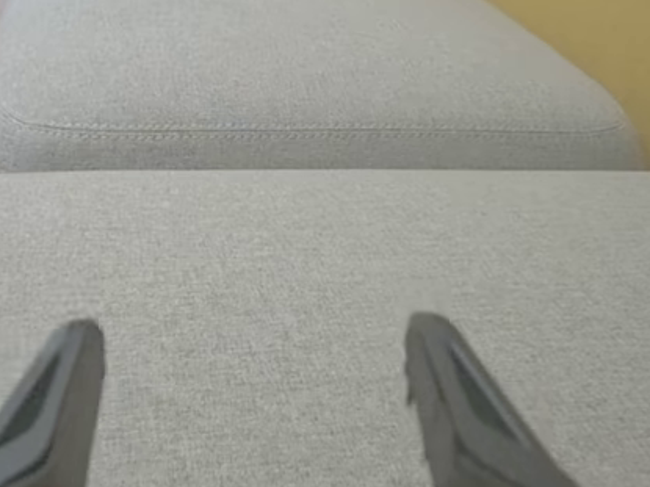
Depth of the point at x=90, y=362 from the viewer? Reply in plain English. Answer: The camera is separated from the point at x=90, y=362 by 9.6 centimetres.
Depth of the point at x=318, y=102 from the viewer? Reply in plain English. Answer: The camera is separated from the point at x=318, y=102 by 59.6 centimetres.
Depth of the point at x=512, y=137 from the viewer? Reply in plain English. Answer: The camera is separated from the point at x=512, y=137 by 62.8 centimetres.
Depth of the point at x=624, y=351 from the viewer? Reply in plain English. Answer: The camera is separated from the point at x=624, y=351 by 29.9 centimetres.
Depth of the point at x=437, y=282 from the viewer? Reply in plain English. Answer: The camera is separated from the point at x=437, y=282 by 32.6 centimetres.
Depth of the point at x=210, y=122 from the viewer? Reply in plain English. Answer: The camera is separated from the point at x=210, y=122 by 56.2 centimetres.
